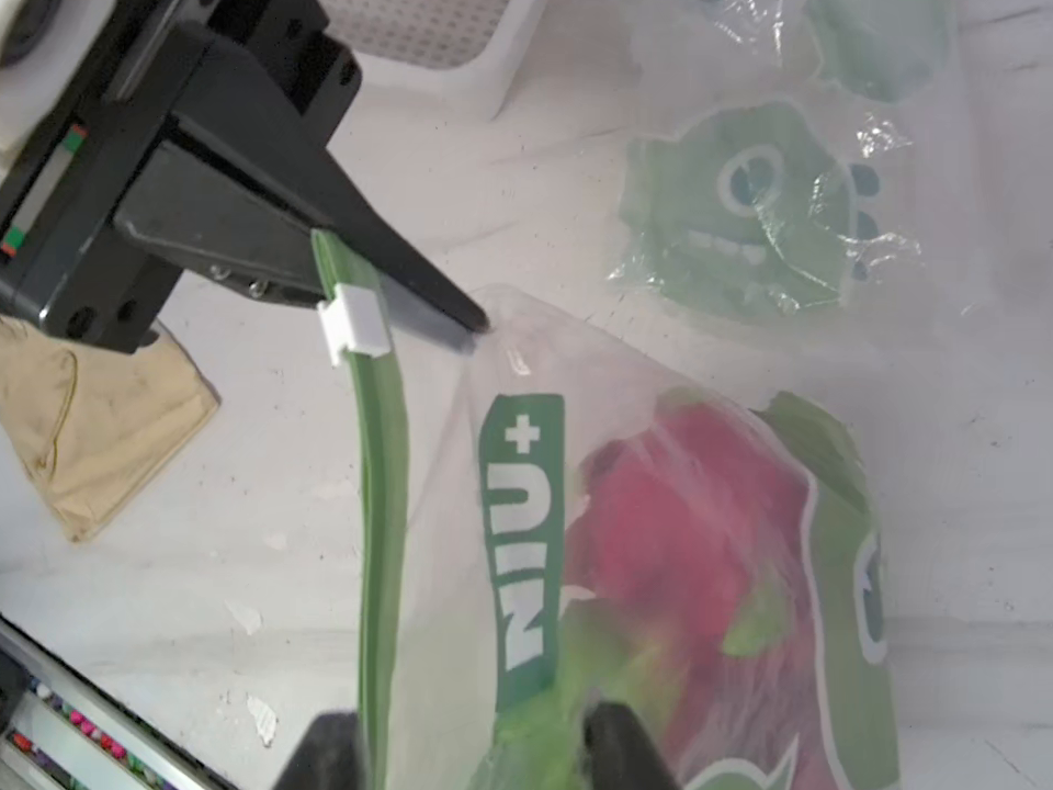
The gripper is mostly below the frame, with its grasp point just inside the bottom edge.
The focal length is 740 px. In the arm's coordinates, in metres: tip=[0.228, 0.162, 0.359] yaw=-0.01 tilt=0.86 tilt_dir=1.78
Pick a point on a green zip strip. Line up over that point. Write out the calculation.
Green zip strip: at (378, 570)
Going straight down, the gripper lands at: (620, 668)
Gap right in the image ~ -0.015 m
Gap up in the image ~ 0.022 m
Image right, in the arm's axes = (cos(yaw), sin(yaw)) = (cos(-0.01), sin(-0.01)) = (1.000, -0.010)
Image up, in the arm's axes = (-sin(yaw), cos(yaw)) = (0.010, 1.000)
Move = gap right * image right + gap up * image up = -0.015 * (1.000, -0.010) + 0.022 * (0.010, 1.000) = (-0.015, 0.022) m
Target = tip + move = (0.228, 0.162) + (-0.015, 0.022) = (0.213, 0.184) m
Distance to move = sqrt((-0.015)**2 + 0.022**2) = 0.027 m
Lined up before moving (within 0.02 m)? 0.027 >= 0.02, so no
